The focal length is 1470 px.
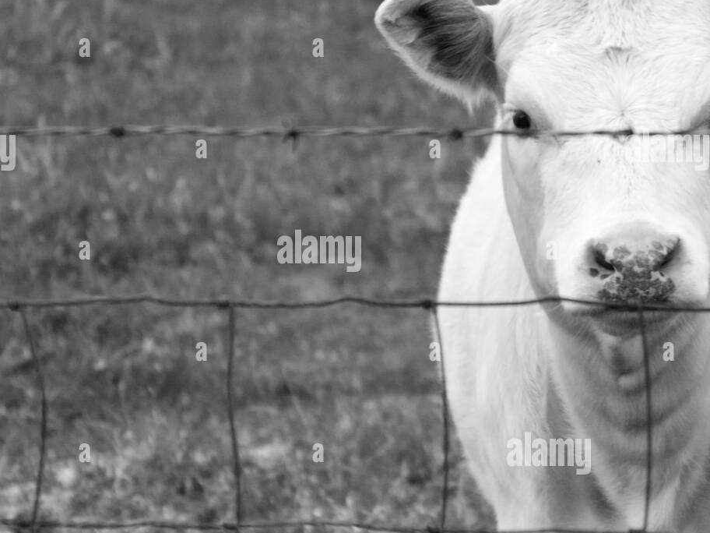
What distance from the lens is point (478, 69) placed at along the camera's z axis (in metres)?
4.28

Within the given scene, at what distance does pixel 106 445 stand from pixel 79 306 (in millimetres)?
1204

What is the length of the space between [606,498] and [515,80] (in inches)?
47.2

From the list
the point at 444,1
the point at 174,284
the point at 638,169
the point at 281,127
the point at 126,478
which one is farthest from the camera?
the point at 281,127

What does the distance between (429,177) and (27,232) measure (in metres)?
2.56

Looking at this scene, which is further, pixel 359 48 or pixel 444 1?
pixel 359 48

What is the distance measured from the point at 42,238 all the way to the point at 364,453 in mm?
2624

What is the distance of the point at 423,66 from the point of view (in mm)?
4296

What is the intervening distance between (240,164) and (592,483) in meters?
5.19

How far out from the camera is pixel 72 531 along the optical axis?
583 cm

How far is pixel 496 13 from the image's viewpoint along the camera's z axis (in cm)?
418

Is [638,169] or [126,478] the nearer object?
[638,169]

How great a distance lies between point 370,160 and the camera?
9.30m

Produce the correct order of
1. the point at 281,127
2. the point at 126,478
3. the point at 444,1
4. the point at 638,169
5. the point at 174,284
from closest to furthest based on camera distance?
the point at 638,169 → the point at 444,1 → the point at 126,478 → the point at 174,284 → the point at 281,127

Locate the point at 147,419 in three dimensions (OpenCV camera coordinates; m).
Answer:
(-0.95, 0.70, 6.73)

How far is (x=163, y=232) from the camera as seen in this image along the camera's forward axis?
8.28m

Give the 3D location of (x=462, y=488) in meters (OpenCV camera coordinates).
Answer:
(0.46, 0.95, 6.29)

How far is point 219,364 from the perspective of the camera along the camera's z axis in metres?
7.19

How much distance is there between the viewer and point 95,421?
674cm

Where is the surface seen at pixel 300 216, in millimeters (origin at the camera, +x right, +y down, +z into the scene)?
(-316, -293, 8570)

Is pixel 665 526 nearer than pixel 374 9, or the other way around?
pixel 665 526

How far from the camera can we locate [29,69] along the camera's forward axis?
9836mm

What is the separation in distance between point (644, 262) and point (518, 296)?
1.07 meters
